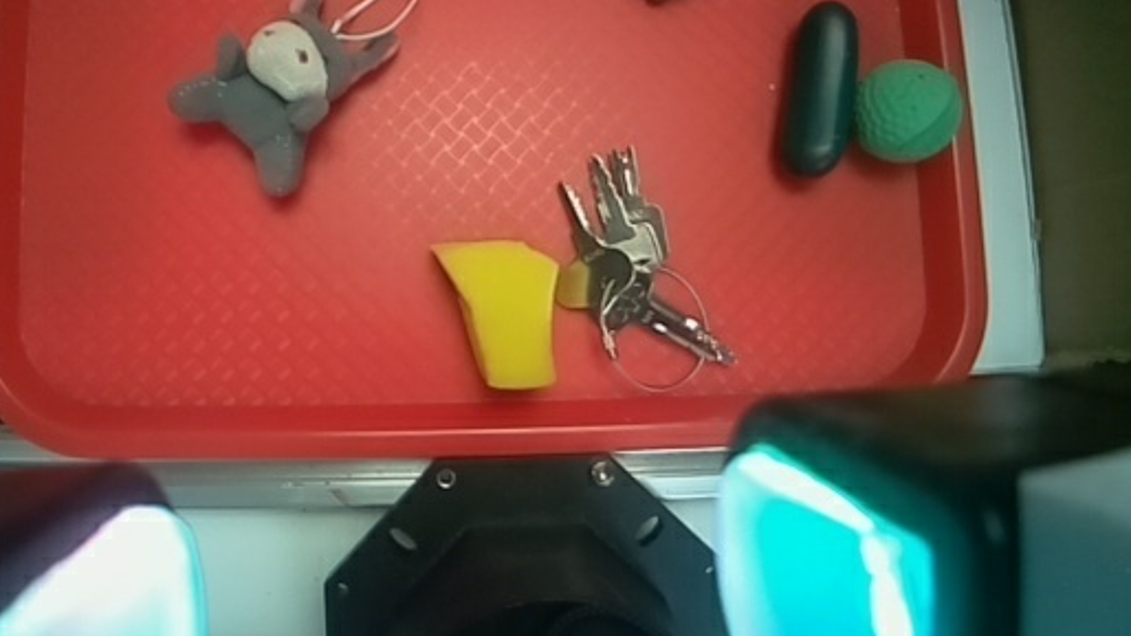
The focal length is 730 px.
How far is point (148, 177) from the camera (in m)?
0.292
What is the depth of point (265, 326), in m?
0.288
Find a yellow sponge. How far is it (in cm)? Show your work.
Position in the image: (500, 313)
Opposite edges: (495, 240), (495, 388)
Apparent span = 388 - 240 = 148 px
True span ≈ 5.5 cm
Distance = focal length * true span / apparent span = 730 * 5.5 / 148 = 27.1 cm
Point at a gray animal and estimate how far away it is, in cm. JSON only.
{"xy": [282, 82], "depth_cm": 25.8}
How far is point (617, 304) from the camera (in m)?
0.287
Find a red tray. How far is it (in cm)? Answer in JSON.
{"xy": [458, 417], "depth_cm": 27.8}
